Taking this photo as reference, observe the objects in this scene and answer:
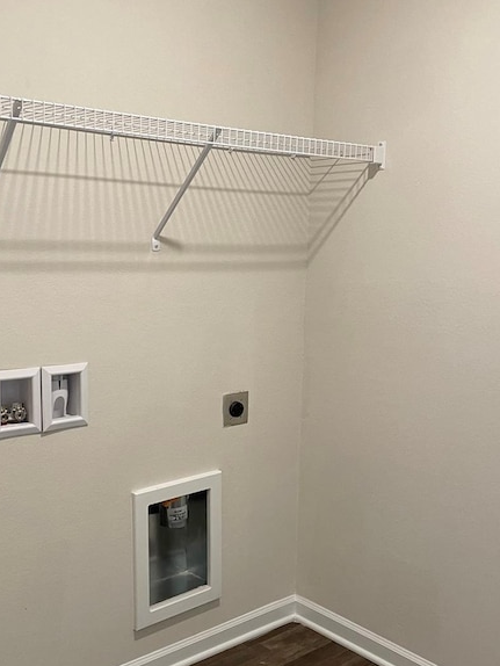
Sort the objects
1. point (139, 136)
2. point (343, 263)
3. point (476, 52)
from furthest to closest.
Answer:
point (343, 263) > point (476, 52) > point (139, 136)

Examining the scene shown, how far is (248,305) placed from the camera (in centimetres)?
272

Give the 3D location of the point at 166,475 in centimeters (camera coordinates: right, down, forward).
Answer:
(-28, 47, 253)

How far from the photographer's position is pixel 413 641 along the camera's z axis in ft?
8.56

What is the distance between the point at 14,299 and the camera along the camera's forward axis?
6.93 feet

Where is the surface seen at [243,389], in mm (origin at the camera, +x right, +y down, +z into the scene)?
(-25, 199, 2733)

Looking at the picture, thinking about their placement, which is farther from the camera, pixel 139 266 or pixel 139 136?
pixel 139 266

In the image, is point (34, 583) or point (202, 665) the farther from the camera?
point (202, 665)

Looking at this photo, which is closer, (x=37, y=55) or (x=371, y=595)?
(x=37, y=55)

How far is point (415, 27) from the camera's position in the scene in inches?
98.8

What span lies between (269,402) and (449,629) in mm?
972

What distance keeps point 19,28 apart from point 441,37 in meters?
1.24

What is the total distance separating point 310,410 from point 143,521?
80 cm

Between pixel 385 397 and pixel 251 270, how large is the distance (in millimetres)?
632

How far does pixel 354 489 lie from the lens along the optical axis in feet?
9.15

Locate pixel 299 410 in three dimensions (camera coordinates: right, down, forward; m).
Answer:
(0.19, 0.29, 2.95)

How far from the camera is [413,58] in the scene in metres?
2.52

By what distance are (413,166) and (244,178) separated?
1.80 feet

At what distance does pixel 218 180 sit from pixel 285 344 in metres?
0.66

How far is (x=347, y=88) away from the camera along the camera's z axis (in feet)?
8.97

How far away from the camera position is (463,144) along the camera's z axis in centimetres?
240

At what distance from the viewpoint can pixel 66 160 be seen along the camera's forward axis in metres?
2.18

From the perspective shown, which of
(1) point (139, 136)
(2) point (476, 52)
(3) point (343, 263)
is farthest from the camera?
(3) point (343, 263)
